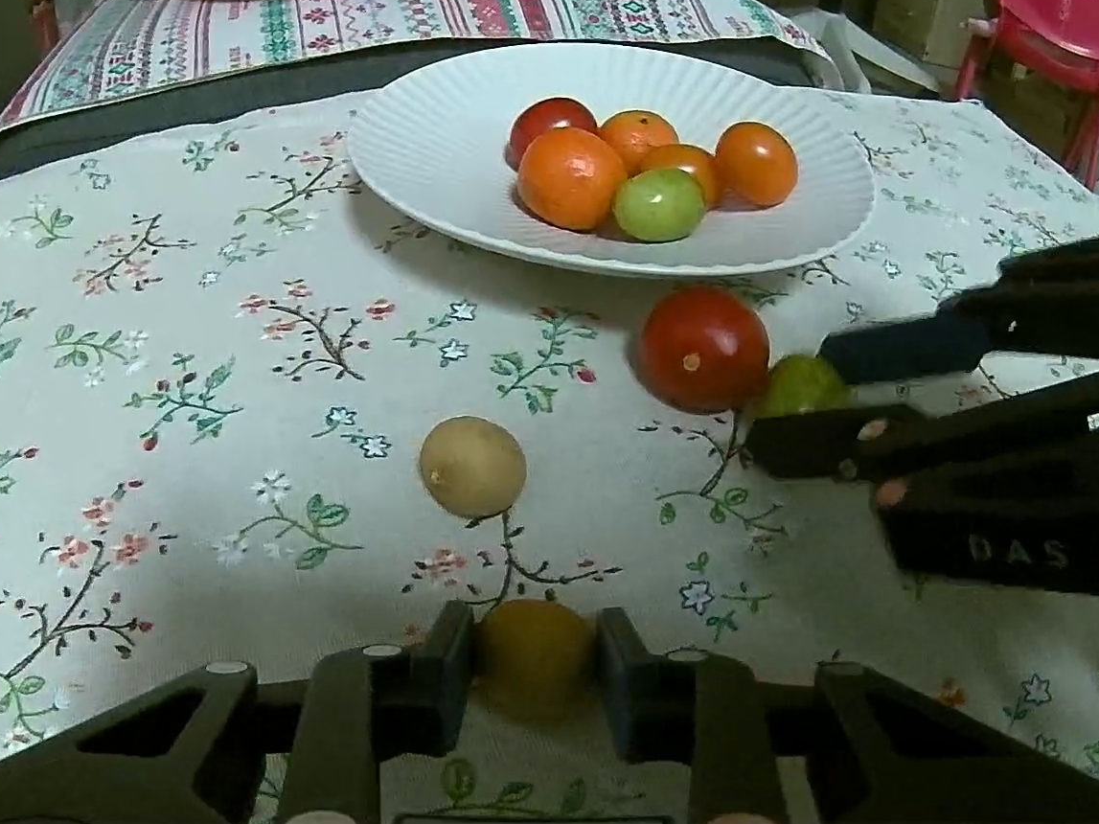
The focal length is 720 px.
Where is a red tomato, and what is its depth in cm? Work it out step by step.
Pixel: (701, 349)
Edge pixels: (632, 350), (769, 350)
Size in pixels = 769 − 632 = 137 px
Real size ≈ 4.2 cm
Depth = focal length × real size ÷ size in pixels = 720 × 4.2 ÷ 137 = 22.1 cm
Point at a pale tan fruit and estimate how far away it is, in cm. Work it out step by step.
Pixel: (473, 465)
Edge pixels: (419, 453), (525, 483)
Size in pixels = √((525 − 419)² + (483 − 453)²) = 110 px
Real size ≈ 2.9 cm
Depth = focal length × real size ÷ size in pixels = 720 × 2.9 ÷ 110 = 19.0 cm
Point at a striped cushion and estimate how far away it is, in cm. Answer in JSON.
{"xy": [400, 13], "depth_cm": 34.6}
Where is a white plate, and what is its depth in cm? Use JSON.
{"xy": [429, 167], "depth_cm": 26.2}
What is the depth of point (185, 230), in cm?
27.3
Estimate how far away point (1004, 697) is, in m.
0.154
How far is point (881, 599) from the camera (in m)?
0.175
